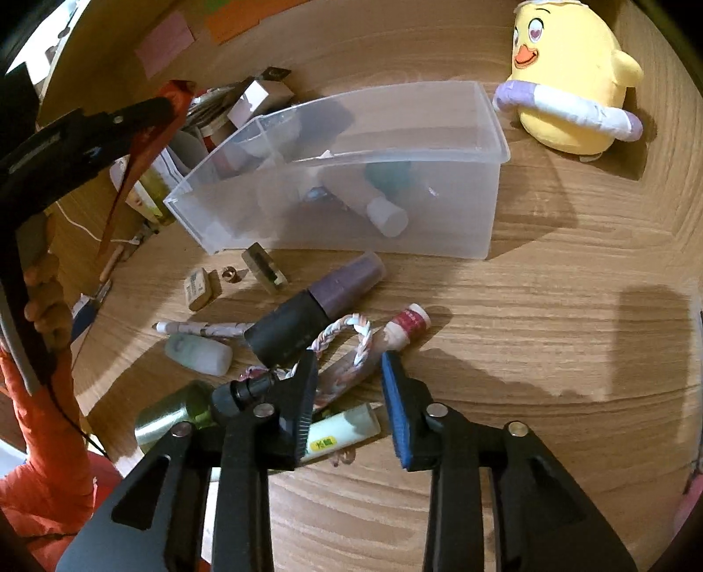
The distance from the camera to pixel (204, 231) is 0.223 m.
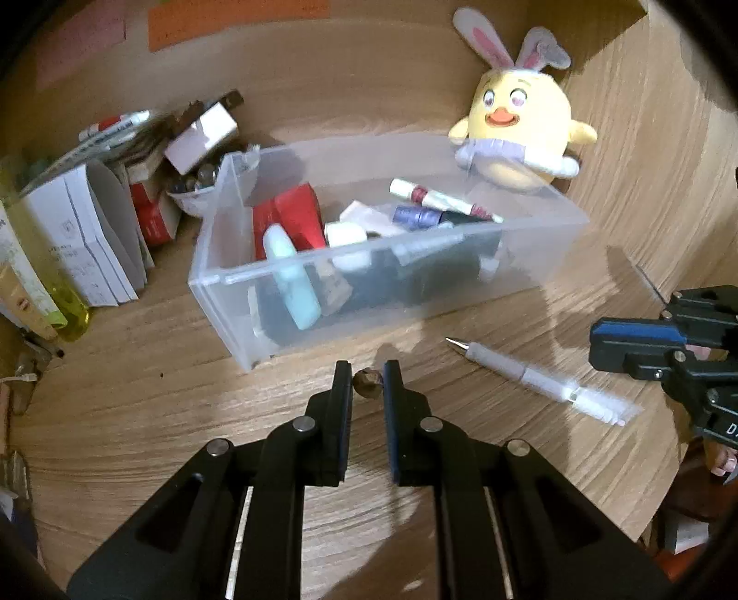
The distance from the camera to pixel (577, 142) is 0.240 m.
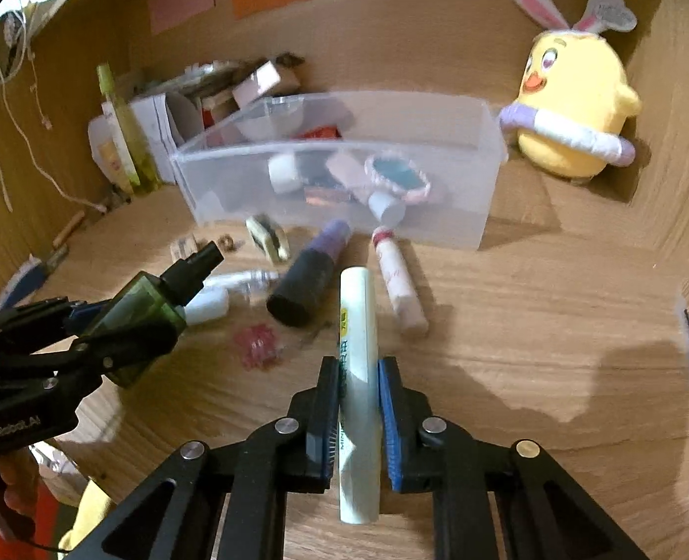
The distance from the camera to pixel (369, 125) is 0.306 m.
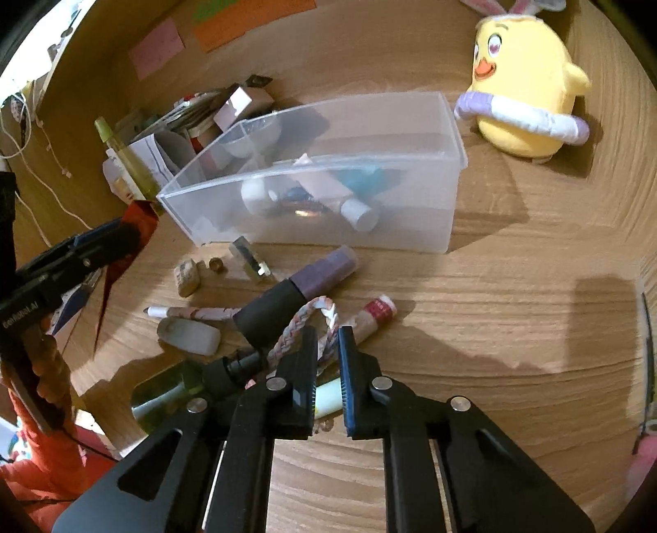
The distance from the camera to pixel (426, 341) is 0.132 m.
